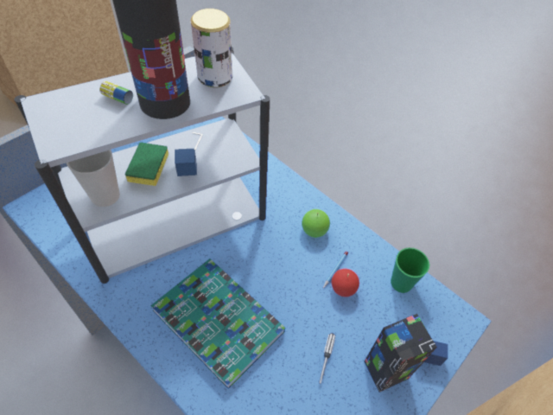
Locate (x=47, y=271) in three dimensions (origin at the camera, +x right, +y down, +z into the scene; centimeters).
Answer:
(-66.8, 18.8, 141.0)

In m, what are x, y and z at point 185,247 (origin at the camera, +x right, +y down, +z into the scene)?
(-0.213, 0.094, 1.108)

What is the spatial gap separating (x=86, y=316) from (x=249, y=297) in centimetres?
93.6

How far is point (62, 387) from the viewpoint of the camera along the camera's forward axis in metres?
1.687

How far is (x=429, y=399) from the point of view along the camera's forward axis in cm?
91.8

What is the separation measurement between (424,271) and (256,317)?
0.380 metres

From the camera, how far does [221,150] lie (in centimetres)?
103.1

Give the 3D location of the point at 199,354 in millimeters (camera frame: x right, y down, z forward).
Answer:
(-153, 293, 934)

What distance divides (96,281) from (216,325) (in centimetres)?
29.4

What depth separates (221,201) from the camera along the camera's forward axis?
1178 mm

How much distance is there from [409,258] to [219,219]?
0.461 metres

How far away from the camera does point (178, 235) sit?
3.655 feet

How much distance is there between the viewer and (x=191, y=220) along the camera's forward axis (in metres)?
1.140

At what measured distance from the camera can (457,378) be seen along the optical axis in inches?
68.32

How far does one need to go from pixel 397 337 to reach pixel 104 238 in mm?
698

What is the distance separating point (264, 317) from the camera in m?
0.984

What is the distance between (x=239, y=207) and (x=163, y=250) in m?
0.211

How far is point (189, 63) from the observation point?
911 mm
